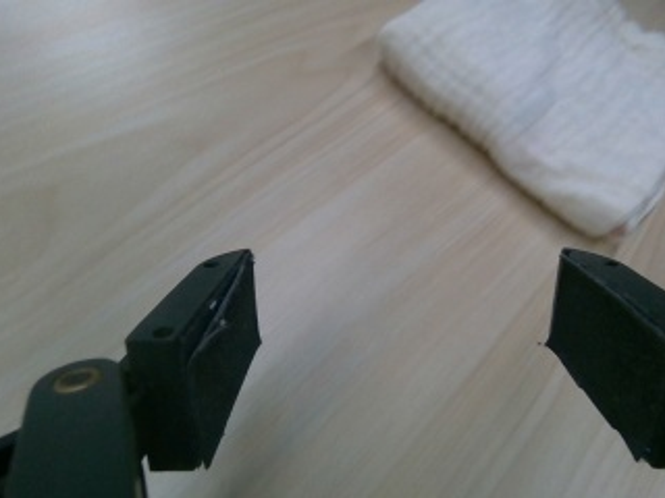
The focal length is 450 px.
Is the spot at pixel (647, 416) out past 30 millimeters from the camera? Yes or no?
Yes.
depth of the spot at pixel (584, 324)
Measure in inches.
3 inches.
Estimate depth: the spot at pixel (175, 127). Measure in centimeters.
18 centimeters.
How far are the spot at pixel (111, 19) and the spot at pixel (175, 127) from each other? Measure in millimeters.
69 millimeters.
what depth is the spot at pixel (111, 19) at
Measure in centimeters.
21 centimeters.
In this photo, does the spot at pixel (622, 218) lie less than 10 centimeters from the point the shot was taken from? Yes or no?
No.
